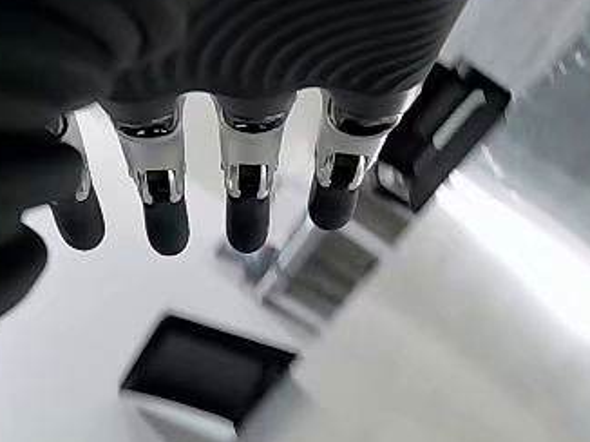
how far past the point at (x=301, y=17) is the point at (x=339, y=192), depth-wise Answer: 0.097m.
Which is further into the scene, the point at (x=339, y=62) or the point at (x=306, y=375)? Answer: The point at (x=306, y=375).
How far into the scene is the point at (x=261, y=73), counting from the camera? Answer: 0.083m.
